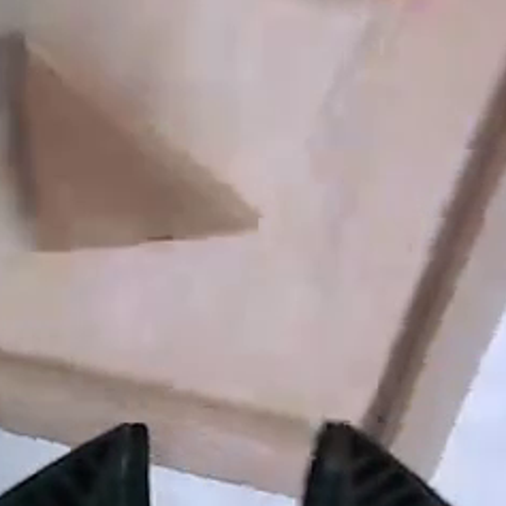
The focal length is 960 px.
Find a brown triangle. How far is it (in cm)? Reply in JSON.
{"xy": [103, 182], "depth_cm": 15.7}
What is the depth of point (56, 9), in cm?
14.7
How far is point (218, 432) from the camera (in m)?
0.17
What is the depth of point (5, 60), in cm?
15.0
